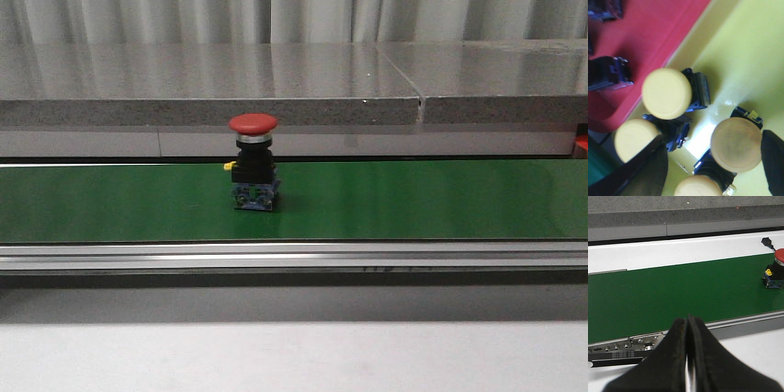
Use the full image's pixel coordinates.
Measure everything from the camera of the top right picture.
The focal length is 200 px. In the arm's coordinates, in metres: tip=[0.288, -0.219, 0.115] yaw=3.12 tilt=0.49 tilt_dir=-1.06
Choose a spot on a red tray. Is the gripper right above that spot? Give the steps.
Red tray: at (644, 33)
Spot straight below the gripper: (723, 141)
Offset right in the picture ≈ -0.103 m
Offset up in the picture ≈ 0.111 m
Picture right, in the arm's axes = (cos(yaw), sin(yaw)) = (cos(3.12), sin(3.12)) = (-1.000, 0.022)
Picture up, in the arm's axes = (-sin(yaw), cos(yaw)) = (-0.022, -1.000)
Move = offset right × picture right + offset up × picture up = -0.103 × (-1.000, 0.022) + 0.111 × (-0.022, -1.000) = (0.101, -0.113) m
Target = tip + move = (0.288, -0.219) + (0.101, -0.113) = (0.389, -0.332) m
Length of the move = √(0.101² + (-0.113)²) = 0.152 m
Lined up (within 0.02 m)? 0.152 ≥ 0.02, so no
